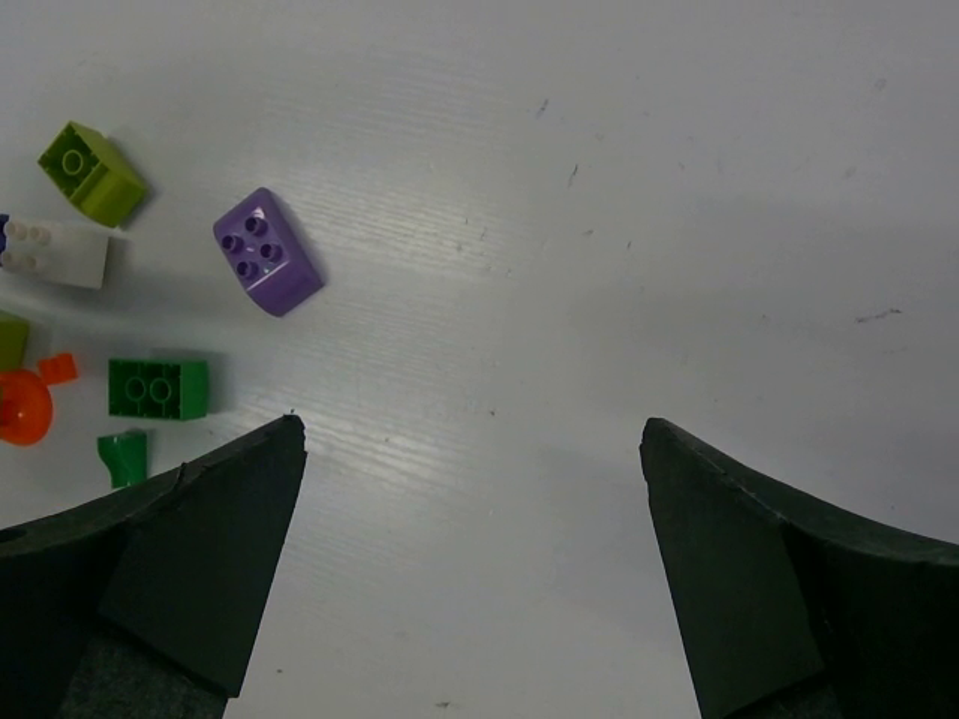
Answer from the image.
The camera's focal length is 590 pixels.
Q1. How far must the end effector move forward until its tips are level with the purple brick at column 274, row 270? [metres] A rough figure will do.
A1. Something like 0.14 m.

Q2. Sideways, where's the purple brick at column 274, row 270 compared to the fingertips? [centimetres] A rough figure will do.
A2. It comes to 11 cm to the left.

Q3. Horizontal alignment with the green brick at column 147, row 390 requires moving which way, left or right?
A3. Going by the photo, left.

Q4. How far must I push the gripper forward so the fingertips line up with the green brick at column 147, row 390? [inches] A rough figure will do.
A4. The green brick at column 147, row 390 is 4 in ahead.

